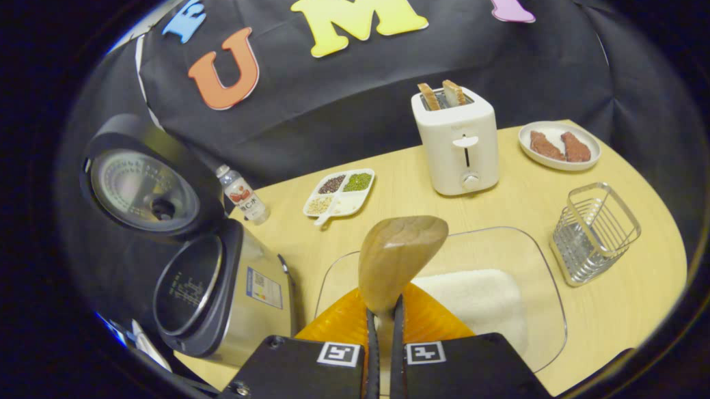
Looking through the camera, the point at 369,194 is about 0.49 m away.
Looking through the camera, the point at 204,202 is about 0.24 m away.
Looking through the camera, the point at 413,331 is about 0.08 m away.
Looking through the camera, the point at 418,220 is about 0.09 m away.
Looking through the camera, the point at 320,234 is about 0.45 m away.
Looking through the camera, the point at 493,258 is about 0.25 m away.
